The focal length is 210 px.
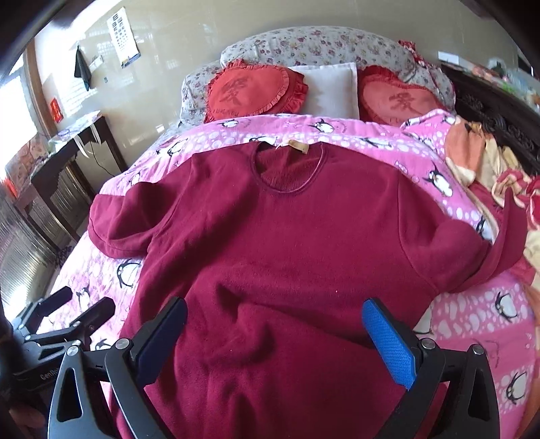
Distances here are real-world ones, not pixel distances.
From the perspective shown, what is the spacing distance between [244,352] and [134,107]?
5.524ft

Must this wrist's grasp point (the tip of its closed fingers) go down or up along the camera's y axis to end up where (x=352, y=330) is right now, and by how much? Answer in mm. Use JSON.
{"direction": "down", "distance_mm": 44}

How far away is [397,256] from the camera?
0.188 m

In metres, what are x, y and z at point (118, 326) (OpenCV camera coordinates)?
(-0.212, 0.120, 0.214)

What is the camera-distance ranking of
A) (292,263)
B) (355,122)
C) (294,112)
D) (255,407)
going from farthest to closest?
1. (294,112)
2. (355,122)
3. (292,263)
4. (255,407)

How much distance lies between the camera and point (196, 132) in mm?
386

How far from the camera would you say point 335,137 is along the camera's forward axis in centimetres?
29.9

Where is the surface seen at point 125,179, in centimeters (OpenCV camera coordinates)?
(-34.9, -14.4, 39.3)

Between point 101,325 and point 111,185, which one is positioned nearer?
point 101,325

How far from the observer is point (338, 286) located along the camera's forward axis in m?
0.186

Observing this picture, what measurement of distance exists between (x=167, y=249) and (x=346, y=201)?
23.3cm

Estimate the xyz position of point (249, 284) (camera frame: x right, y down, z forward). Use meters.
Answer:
(-0.021, 0.044, 0.200)

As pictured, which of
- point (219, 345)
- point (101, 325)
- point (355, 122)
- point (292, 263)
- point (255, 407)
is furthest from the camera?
point (355, 122)

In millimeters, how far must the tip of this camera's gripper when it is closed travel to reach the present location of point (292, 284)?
65

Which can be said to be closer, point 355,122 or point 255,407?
point 255,407

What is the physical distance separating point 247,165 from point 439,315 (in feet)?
1.009

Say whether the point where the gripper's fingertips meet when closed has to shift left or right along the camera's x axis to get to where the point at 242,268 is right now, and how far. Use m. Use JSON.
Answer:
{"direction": "left", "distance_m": 0.031}

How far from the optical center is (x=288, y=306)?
0.611 feet

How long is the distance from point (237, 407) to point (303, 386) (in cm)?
6.3

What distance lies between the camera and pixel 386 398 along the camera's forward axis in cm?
11.6

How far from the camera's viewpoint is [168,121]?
1.163m

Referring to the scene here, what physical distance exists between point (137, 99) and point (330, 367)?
5.595 ft

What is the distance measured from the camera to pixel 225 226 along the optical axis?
0.255m

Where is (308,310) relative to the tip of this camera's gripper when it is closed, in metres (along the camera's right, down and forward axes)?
(0.034, 0.029, 0.053)

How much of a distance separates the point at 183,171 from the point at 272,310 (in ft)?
0.878

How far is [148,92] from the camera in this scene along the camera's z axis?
966mm
